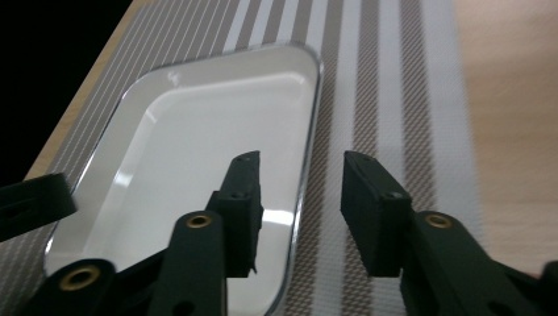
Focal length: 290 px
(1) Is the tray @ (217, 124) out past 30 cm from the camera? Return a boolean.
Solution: false
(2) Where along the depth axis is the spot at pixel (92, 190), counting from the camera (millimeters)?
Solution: 182 mm
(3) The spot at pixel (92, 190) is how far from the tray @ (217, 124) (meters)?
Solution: 0.091 m
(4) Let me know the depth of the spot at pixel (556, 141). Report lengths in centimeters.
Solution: 10.4 cm
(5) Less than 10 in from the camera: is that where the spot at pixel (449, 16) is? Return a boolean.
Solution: true
